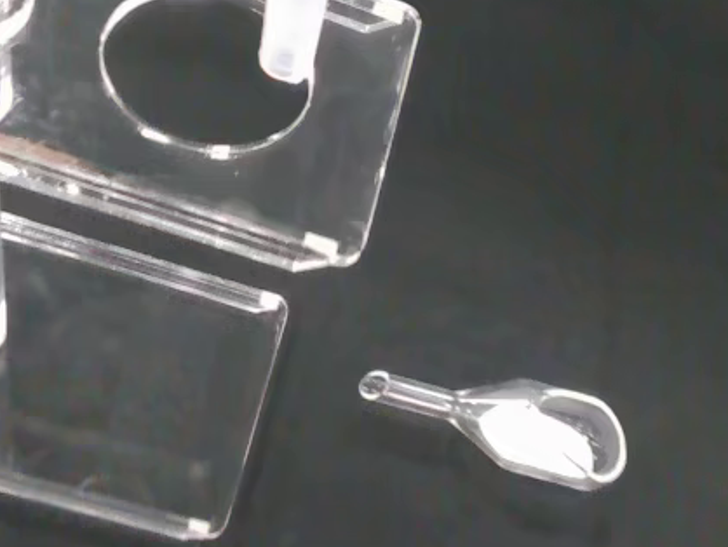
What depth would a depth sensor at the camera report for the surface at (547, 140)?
49.7 centimeters

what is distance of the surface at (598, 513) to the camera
41.4 centimeters

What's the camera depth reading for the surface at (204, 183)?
22.1 centimeters

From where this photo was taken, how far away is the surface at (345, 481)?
39.4 centimeters

